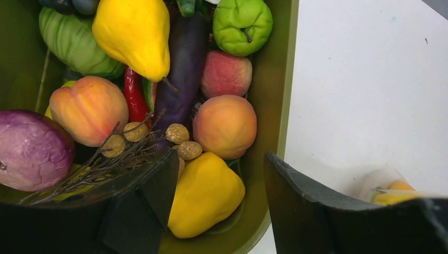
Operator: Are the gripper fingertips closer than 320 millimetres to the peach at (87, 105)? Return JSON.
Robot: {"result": true}
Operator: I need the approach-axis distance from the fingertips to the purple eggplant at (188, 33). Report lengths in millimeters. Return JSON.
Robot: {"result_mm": 152}
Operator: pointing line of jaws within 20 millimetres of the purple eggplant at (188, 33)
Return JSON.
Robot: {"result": false}
